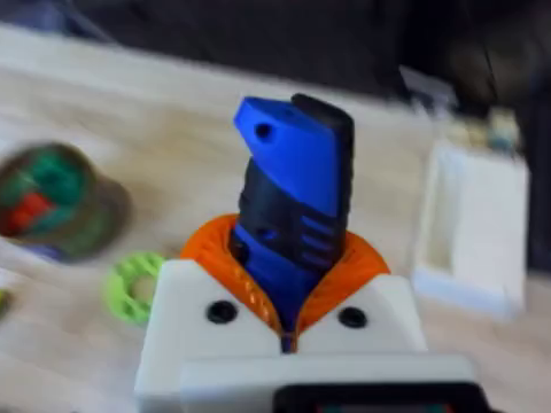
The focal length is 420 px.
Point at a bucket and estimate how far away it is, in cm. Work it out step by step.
Location: (79, 205)
Opposite edges: (3, 162), (103, 248)
Size in the image = sqrt((103 - 3)^2 + (248 - 162)^2) = 132 px
True size: about 16.2 cm
Distance = focal length * true size / size in the image = 420 * 16.2 / 132 = 51.5 cm
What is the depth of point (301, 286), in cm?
16.4
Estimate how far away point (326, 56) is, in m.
1.624
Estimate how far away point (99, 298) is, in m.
0.536
